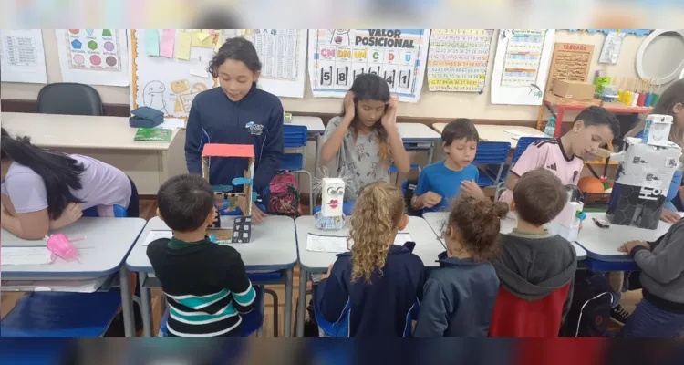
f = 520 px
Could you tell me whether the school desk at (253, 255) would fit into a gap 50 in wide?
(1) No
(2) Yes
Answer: 2
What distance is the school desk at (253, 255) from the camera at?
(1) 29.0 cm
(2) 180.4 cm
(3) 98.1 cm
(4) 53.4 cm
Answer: 2
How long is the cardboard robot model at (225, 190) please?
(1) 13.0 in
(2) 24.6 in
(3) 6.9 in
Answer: 1
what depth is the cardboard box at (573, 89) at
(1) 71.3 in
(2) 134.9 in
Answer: 2
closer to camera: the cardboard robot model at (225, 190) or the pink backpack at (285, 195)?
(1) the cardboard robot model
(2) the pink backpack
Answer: 1
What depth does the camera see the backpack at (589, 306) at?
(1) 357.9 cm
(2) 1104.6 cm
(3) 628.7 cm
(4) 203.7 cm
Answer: 4
